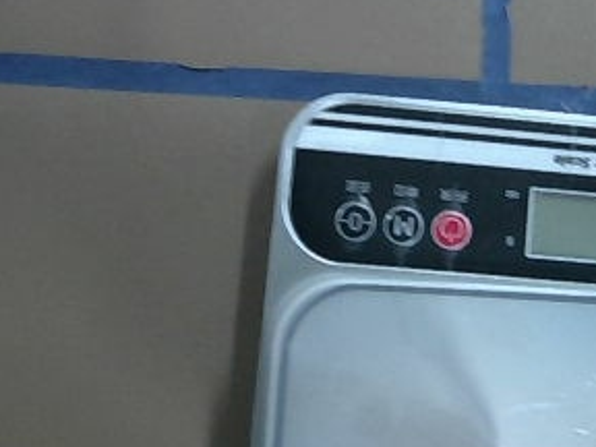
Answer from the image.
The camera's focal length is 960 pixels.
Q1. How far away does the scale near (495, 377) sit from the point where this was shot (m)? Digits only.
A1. 0.275

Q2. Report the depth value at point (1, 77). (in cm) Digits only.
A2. 30.3

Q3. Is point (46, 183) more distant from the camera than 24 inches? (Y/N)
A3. N

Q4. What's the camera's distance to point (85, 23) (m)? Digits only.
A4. 0.305

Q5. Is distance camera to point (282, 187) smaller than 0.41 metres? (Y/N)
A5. Y

